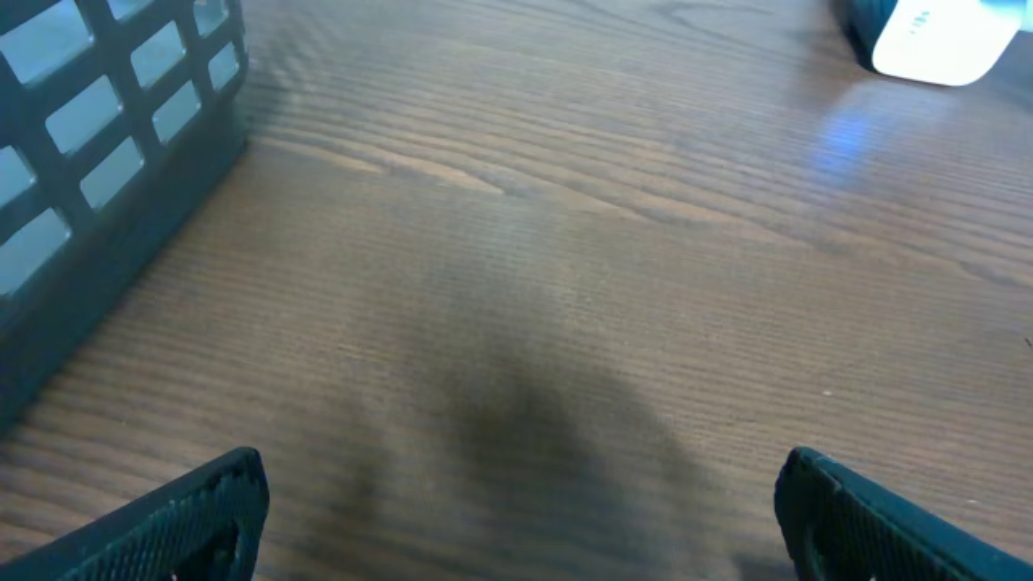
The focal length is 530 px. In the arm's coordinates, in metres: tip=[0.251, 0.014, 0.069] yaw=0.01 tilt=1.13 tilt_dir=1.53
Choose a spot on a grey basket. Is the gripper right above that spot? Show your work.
Grey basket: at (123, 70)
Spot straight below the gripper: (482, 565)
Gap right in the picture ≈ -0.123 m
Gap up in the picture ≈ 0.117 m
Picture right, in the arm's axes = (cos(yaw), sin(yaw)) = (cos(0.01), sin(0.01)) = (1.000, 0.010)
Picture up, in the arm's axes = (-sin(yaw), cos(yaw)) = (-0.010, 1.000)
Move = gap right × picture right + gap up × picture up = -0.123 × (1.000, 0.010) + 0.117 × (-0.010, 1.000) = (-0.124, 0.116) m
Target = tip + move = (0.251, 0.014) + (-0.124, 0.116) = (0.127, 0.130) m
Length of the move = √((-0.124)² + 0.116²) = 0.170 m
Lined up (within 0.02 m)? 0.170 ≥ 0.02, so no
